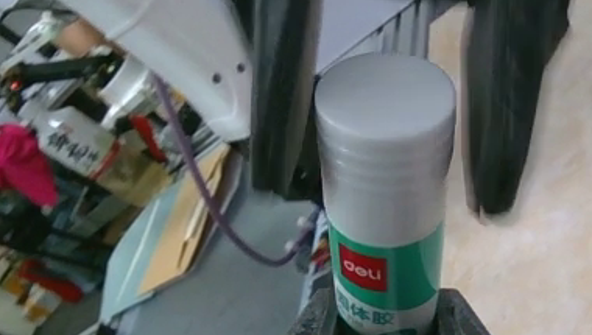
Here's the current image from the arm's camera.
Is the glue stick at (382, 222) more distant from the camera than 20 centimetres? No.
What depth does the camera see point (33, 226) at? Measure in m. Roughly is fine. 3.35 metres.
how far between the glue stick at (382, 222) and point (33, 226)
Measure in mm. 3480 millimetres.
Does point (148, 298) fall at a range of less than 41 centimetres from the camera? No.
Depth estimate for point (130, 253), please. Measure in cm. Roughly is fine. 103 centimetres.
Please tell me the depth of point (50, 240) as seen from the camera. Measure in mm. 3689 millimetres.
